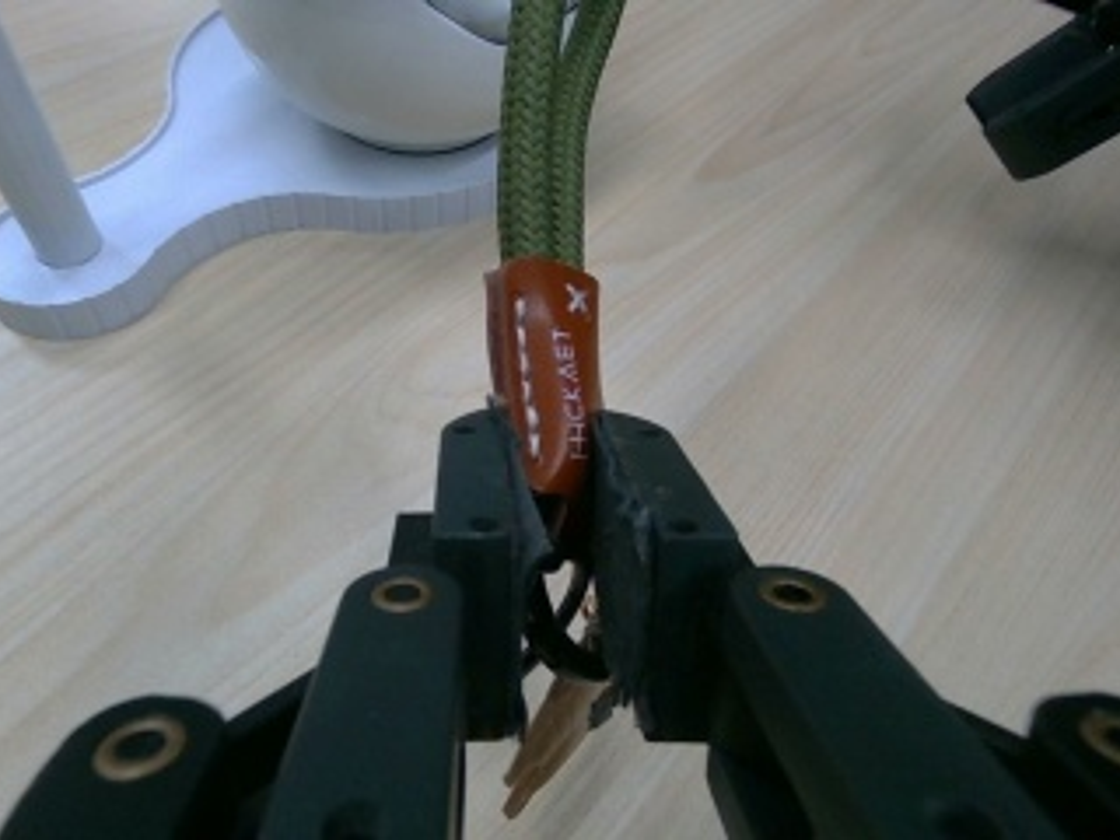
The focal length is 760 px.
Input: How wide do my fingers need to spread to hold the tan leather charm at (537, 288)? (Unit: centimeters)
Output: 1.4 cm.
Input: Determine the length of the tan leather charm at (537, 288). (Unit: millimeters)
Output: 31 mm.
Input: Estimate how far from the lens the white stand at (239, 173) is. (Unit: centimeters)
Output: 26.1 cm.
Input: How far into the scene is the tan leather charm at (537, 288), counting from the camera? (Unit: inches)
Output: 3.9 in.
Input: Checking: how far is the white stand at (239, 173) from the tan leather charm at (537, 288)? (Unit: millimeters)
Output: 198 mm.
